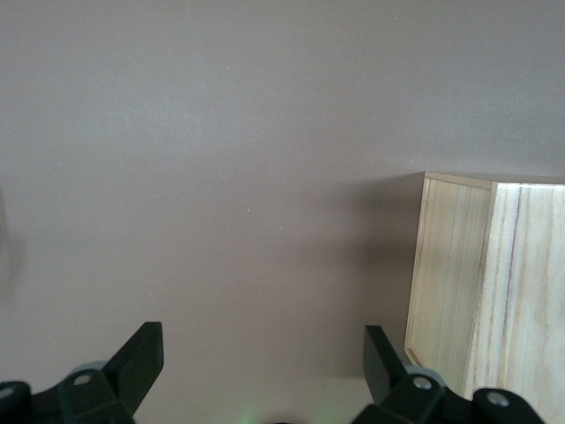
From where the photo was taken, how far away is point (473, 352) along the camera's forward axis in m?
0.434

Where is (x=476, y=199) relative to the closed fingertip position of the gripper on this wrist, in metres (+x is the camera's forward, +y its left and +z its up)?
(0.276, -0.258, 0.084)

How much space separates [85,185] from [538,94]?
810 millimetres

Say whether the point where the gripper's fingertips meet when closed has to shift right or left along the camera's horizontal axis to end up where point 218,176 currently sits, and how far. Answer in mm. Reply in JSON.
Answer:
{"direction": "left", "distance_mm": 108}

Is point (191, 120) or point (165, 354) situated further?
point (165, 354)

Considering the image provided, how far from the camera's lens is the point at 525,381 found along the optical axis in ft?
1.451

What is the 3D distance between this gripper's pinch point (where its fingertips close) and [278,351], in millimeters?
542

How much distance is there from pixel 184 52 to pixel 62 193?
333 mm

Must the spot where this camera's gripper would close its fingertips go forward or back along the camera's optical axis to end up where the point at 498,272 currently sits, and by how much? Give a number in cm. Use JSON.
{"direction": "forward", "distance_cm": 25.1}

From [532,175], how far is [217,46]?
1.953 feet

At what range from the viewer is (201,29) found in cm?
56.6

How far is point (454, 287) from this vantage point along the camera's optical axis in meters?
0.491

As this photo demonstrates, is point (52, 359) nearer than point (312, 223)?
No

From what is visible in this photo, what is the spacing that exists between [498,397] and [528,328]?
395 mm

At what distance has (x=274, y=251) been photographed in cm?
63.2

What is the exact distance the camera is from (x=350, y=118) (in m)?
0.590

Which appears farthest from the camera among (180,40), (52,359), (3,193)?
(52,359)

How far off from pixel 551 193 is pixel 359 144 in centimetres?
28.8

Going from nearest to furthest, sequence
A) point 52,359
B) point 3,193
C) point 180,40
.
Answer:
point 180,40 → point 3,193 → point 52,359

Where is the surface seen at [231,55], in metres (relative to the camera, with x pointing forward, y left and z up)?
(0.572, 0.090, 0.270)

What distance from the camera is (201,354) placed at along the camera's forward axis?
2.193ft

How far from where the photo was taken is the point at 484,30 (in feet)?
1.853

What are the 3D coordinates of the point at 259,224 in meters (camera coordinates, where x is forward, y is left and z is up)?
(0.623, 0.047, -0.016)

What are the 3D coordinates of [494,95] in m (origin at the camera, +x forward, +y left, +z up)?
(0.583, -0.360, 0.206)

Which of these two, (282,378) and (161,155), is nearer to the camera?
(161,155)

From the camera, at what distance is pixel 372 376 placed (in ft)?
0.435

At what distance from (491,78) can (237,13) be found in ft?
1.447
